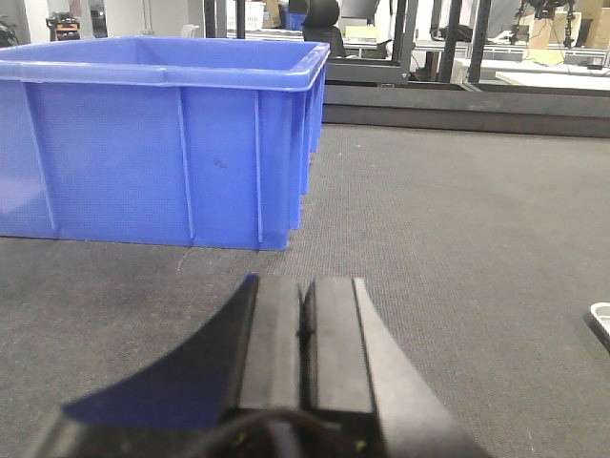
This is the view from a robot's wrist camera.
[request] What distance is the surface at [328, 443] from the camera at (millimeters)? A rough figure will do. Answer in JSON.
[reply] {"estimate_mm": 69}
[request] Work out how much farther the surface at [494, 338] lies from the camera than the surface at [154, 400] does. In millimeters, please. A rough figure will do. Answer in JSON.
[reply] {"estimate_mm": 275}
[request] What depth does the camera see the surface at [86, 322] at (millimeters)? A rough figure will do. Answer in JSON.
[reply] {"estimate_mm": 339}
[request] Order the surface at [567, 319] and the surface at [259, 368] by distance to the camera: which is closest? Answer in JSON.
[reply] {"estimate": "surface at [259, 368]"}
